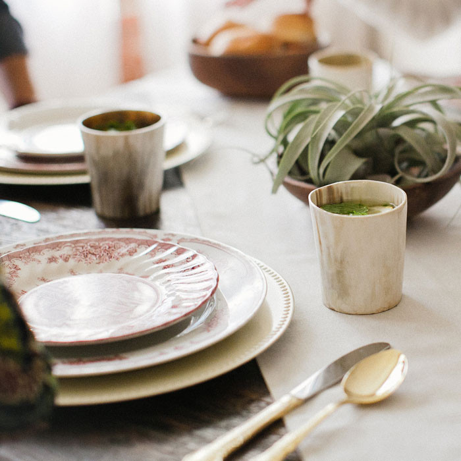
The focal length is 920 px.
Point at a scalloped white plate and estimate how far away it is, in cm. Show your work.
Position in the image: (191, 363)
Endpoints: (59, 405), (292, 312)
Size in pixels = √((292 - 59)² + (405 - 312)²) = 251 px
Actual size ≈ 21.5 cm
Depth = focal length × actual size / size in pixels = 920 × 21.5 / 251 = 78.8 cm
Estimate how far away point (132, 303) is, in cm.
84.4
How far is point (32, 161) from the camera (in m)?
1.158
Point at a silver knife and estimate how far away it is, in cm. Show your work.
Position in the image: (285, 404)
Endpoints: (182, 459), (386, 342)
Size in pixels = √((386 - 182)² + (459 - 342)²) = 235 px
Actual size ≈ 19.5 cm
Depth = focal length × actual size / size in pixels = 920 × 19.5 / 235 = 76.3 cm
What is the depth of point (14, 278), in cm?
86.9
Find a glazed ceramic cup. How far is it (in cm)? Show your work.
Position in the image: (360, 247)
Endpoints: (356, 181), (364, 313)
Size in pixels = √((364 - 356)² + (313 - 181)²) = 132 px
Actual size ≈ 12.3 cm
Depth = focal length × actual size / size in pixels = 920 × 12.3 / 132 = 85.7 cm
